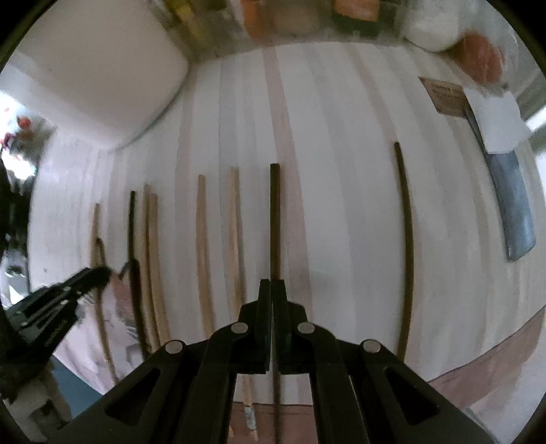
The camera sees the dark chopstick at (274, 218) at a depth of 137 millimeters.
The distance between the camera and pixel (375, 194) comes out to 127 millimeters.
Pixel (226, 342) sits 67 millimeters from the camera.
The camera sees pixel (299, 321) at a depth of 84 millimeters.
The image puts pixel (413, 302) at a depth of 113 millimeters.
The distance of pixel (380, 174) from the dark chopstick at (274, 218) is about 80 millimeters.
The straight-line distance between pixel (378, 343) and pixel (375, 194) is 96 millimeters.
